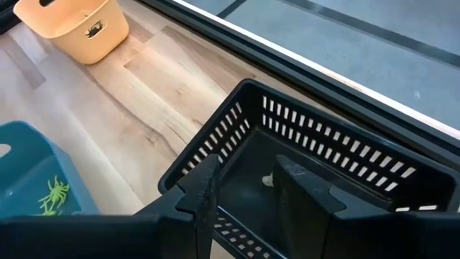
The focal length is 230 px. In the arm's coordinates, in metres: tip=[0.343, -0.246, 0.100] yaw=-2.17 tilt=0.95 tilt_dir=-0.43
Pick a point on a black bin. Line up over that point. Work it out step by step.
Black bin: at (345, 180)
Where the gripper would land: (267, 213)
Gap right in the picture ≈ 0.064 m
Gap up in the picture ≈ 0.023 m
Picture right, in the arm's axes = (cos(yaw), sin(yaw)) = (cos(-2.17), sin(-2.17)) = (-0.564, -0.826)
Picture up, in the arm's axes = (-sin(yaw), cos(yaw)) = (0.826, -0.564)
Move = gap right × picture right + gap up × picture up = 0.064 × (-0.564, -0.826) + 0.023 × (0.826, -0.564) = (-0.017, -0.066) m
New position = tip + move = (0.343, -0.246) + (-0.017, -0.066) = (0.326, -0.312) m
Length of the move = √((-0.017)² + (-0.066)²) = 0.068 m
Lined up before the move (within 0.02 m)? 0.068 ≥ 0.02, so no
